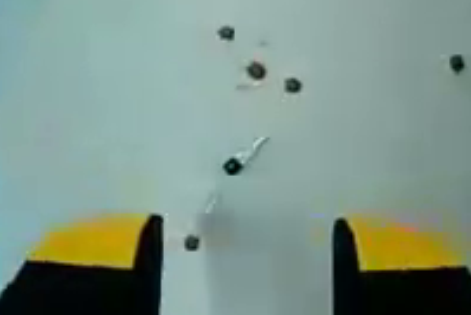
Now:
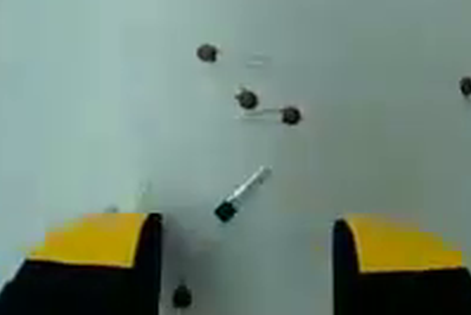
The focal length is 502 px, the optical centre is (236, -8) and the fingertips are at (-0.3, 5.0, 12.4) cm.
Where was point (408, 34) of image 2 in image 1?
[404, 17]
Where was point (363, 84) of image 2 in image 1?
[360, 61]
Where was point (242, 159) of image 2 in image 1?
[249, 126]
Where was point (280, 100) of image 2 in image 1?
[284, 72]
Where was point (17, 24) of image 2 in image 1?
[79, 18]
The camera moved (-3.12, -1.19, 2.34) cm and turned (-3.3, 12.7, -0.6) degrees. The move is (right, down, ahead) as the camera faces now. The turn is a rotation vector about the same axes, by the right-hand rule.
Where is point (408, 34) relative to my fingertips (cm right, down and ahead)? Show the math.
Same point in image 1: (404, 17)
Lens distortion: small
With the camera's turn undone = (404, 17) rotated by (3.3, -12.7, 0.6) degrees = (287, -11)
Shift in x = 287 - 408 = -121 px
Pixels from centre = 287 - 236 = 51 px
Depth = (focal length · move right - pixels from centre · move ahead) / shift = (502 · (-3.12) - 51 · 2.34) / (-121) = (-1566.24 - 119.34) / (-121) = -1685.58 / (-121) = 13.9 cm
Right of the camera ≈ 5.0 cm
Down from the camera ≈ 1.2 cm
Offset = (right, down, depth) - fingertips = (5.0, 1.2, 13.9) - (-0.3, 5.0, 12.4) = (5.3, -3.8, 1.5) cm
Is that point where the fingertips would close? no
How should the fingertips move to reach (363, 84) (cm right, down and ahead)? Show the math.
Same point in image 1: (360, 61)
Lens distortion: small
With the camera's turn undone = (360, 61) rotated by (3.3, -12.7, 0.6) degrees = (245, 31)
Shift in x = 245 - 363 = -118 px
Pixels from centre = 245 - 236 = 9 px
Depth = (focal length · move right - pixels from centre · move ahead) / shift = (502 · (-3.12) - 9 · 2.34) / (-118) = (-1566.24 - 21.06) / (-118) = -1587.3 / (-118) = 13.5 cm
Right of the camera = (x - centre x) · depth / focal length = (363 - 236) · 13.5 / 502 = 3.4 cm
Down from the camera = (y - centre y) · depth / focal length = (84 - (-8)) · 13.5 / 502 = 2.5 cm
Offset = (right, down, depth) - fingertips = (3.4, 2.5, 13.5) - (-0.3, 5.0, 12.4) = (3.7, -2.5, 1.1) cm
Is that point where the fingertips would close? no
